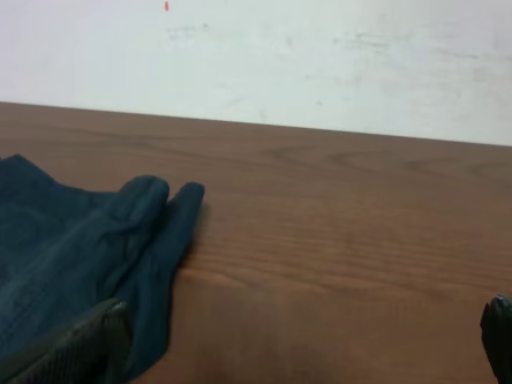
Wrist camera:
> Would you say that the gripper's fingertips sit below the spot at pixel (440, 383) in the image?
no
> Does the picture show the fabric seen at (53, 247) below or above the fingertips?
above
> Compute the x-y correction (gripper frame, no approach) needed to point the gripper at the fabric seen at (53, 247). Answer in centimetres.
17.3 cm left and 7.7 cm down
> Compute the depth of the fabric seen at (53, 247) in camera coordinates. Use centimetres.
about 25.3 cm
